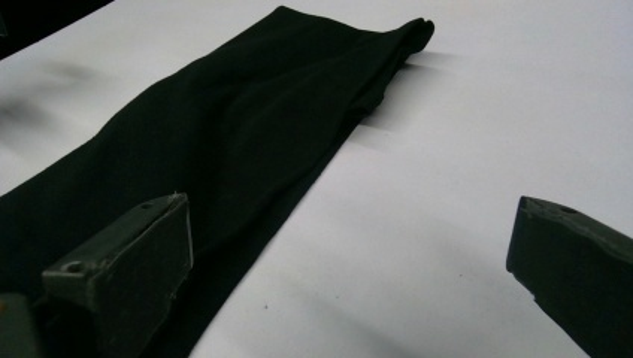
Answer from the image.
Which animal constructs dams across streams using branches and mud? The beaver constructs dams across streams using branches and mud.
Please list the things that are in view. Dark fabric, two gripper fingers, white surface
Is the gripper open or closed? The gripper is open, with its two fingers apart.
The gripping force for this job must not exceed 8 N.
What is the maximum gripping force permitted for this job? The maximum gripping force permitted is 8 N.
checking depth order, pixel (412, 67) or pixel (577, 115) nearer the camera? Should be pixel (577, 115).
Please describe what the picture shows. A piece of dark fabric lies on a white surface, with the two dark fingers of a gripper visible in the foreground.
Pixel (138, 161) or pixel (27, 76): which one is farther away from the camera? It's pixel (27, 76).
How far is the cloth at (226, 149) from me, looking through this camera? Its depth is about 239 millimetres.
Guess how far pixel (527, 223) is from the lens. Roughly 84 millimetres.
